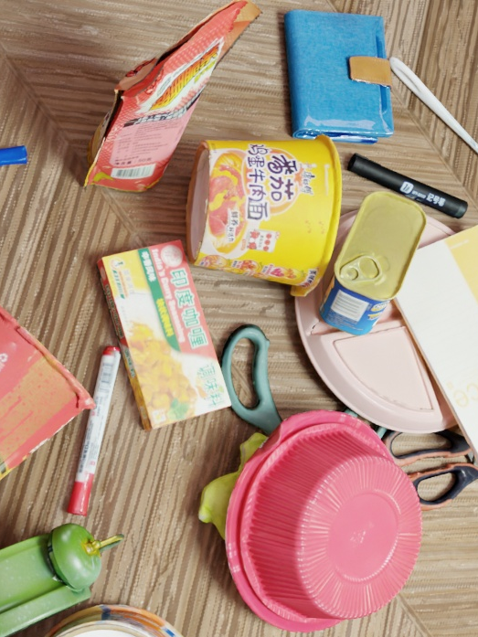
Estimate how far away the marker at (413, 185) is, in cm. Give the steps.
Opposite edges: (348, 161), (466, 212)
Actual span parallel to the image plane: about 13.0 cm
Span in the image = sqrt((466 - 348)^2 + (212 - 161)^2) = 129 px
Focal length: about 840 px
Depth = focal length * actual span / span in the image = 840 * 13.0 / 129 = 84.7 cm
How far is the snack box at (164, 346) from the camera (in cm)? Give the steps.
Opposite edges: (138, 248), (188, 419)
Actual span parallel to the image plane: about 15.6 cm
Span in the image = sqrt((188 - 138)^2 + (419 - 248)^2) = 178 px
Depth = focal length * actual span / span in the image = 840 * 15.6 / 178 = 73.6 cm
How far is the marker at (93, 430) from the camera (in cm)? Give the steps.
Opposite edges: (112, 346), (76, 515)
Actual span parallel to the image plane: about 14.6 cm
Span in the image = sqrt((112 - 76)^2 + (515 - 346)^2) = 173 px
Depth = focal length * actual span / span in the image = 840 * 14.6 / 173 = 70.9 cm
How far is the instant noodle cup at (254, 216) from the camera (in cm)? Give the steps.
Opposite edges: (294, 139), (294, 295)
Actual span parallel to the image plane: about 13.7 cm
Span in the image = 295 - 139 = 156 px
Depth = focal length * actual span / span in the image = 840 * 13.7 / 156 = 73.8 cm
